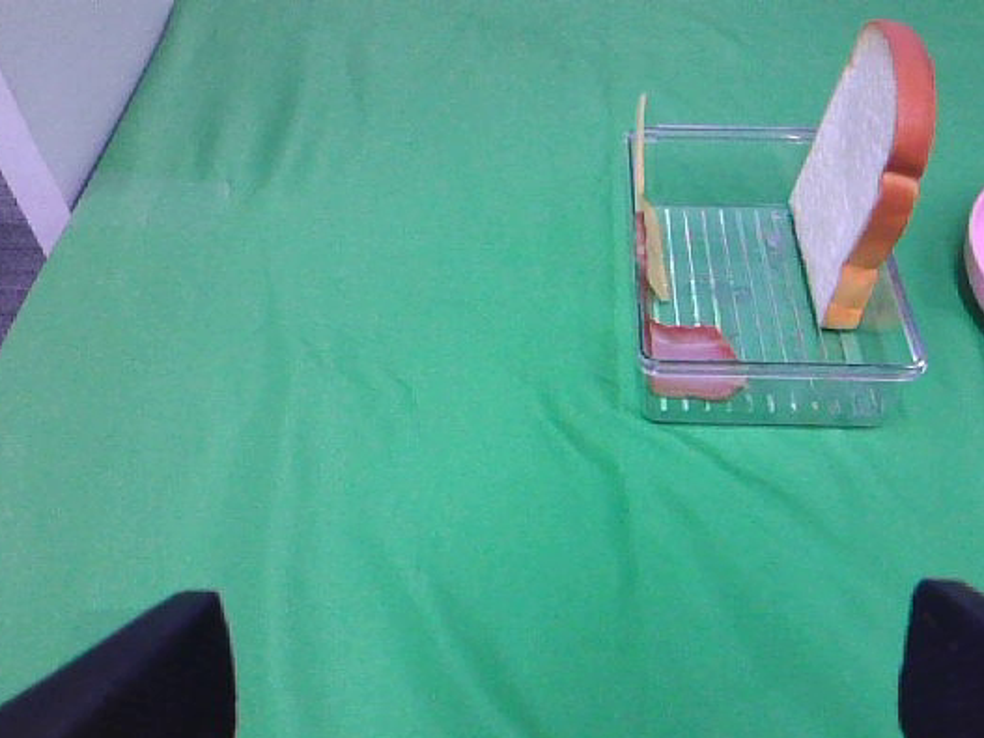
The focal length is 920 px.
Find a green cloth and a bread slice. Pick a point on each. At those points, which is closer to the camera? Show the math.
Green cloth: at (566, 645), depth ≈ 38.5 cm
Bread slice: at (854, 197), depth ≈ 46.5 cm
Comparison: 38.5 < 46.5
Closer to the camera: green cloth
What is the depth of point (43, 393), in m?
0.464
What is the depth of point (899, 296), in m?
0.466
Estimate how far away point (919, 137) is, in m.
0.419
